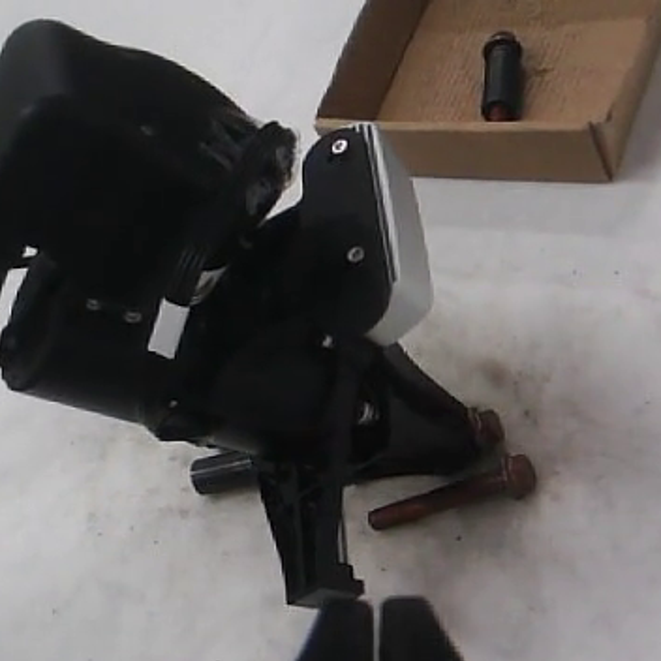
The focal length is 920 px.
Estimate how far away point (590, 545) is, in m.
0.363
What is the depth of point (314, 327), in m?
0.279
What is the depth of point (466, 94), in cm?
49.8
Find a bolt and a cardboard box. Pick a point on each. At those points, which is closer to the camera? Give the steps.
Bolt: at (513, 479), depth ≈ 37.3 cm
Cardboard box: at (408, 70), depth ≈ 52.7 cm
Compare the depths: 37.3 < 52.7
Closer to the camera: bolt
